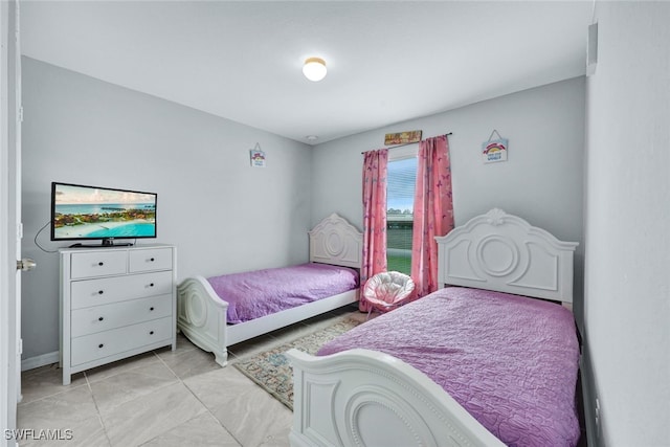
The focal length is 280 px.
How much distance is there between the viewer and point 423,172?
335 centimetres

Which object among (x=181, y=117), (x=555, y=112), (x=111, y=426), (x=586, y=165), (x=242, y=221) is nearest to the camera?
(x=111, y=426)

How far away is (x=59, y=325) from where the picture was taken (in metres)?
2.41

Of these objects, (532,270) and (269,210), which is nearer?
(532,270)

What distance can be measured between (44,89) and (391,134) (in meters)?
3.40

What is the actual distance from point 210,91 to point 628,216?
10.3ft

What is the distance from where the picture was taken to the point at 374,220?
12.3 feet

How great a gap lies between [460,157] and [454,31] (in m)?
1.46

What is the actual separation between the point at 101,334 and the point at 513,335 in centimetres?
298

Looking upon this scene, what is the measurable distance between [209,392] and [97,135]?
2456 mm

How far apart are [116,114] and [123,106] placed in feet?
0.35

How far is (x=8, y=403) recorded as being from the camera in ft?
3.61

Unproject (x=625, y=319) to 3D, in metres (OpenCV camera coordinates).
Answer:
(0.76, 0.25, 0.74)

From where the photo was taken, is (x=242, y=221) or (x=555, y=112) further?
(x=242, y=221)

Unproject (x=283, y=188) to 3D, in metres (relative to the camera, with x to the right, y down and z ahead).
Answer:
(-0.77, -0.52, 4.24)

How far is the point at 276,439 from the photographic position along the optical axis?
1644 millimetres

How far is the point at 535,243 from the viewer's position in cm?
248

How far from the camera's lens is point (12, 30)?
3.58ft

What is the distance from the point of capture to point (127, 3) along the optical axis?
1.69m

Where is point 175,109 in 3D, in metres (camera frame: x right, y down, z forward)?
(-1.74, -1.24, 3.09)

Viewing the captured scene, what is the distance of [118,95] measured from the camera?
8.89 feet

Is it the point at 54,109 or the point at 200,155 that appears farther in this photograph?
the point at 200,155

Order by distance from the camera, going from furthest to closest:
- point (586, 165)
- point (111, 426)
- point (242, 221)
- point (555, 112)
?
1. point (242, 221)
2. point (555, 112)
3. point (586, 165)
4. point (111, 426)
